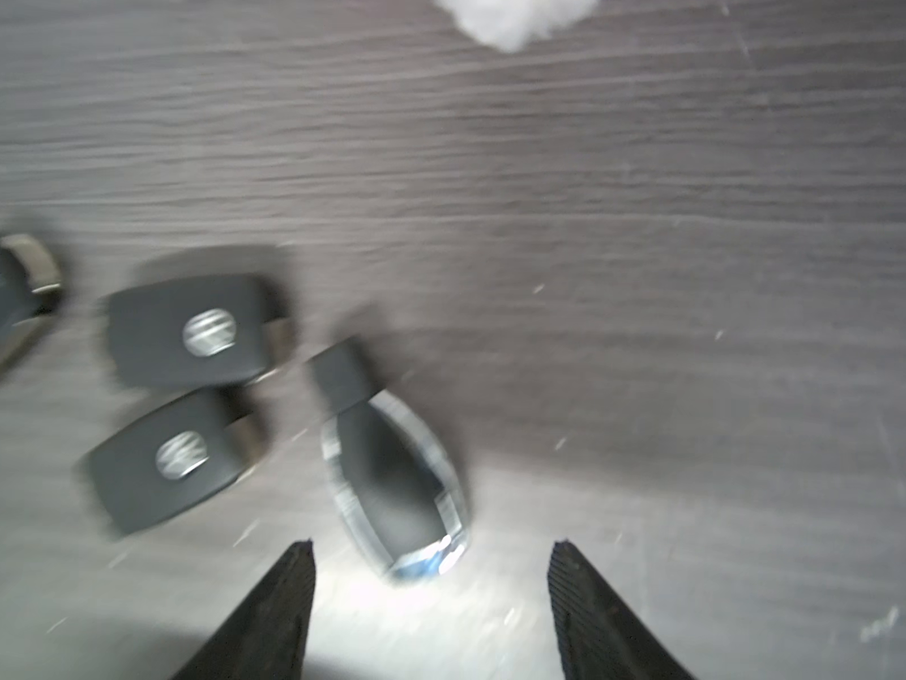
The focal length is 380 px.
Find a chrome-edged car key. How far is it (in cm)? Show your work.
Position in the image: (392, 476)
Opposite edges: (316, 354), (444, 571)
Size in pixels = sqrt((444 - 316)**2 + (571 - 354)**2) = 252 px
Physical size ~ 7.3 cm
Distance = focal length * physical size / size in pixels = 380 * 7.3 / 252 = 11.0 cm
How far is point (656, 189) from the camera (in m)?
0.111
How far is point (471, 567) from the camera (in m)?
0.127
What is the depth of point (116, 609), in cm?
15.1
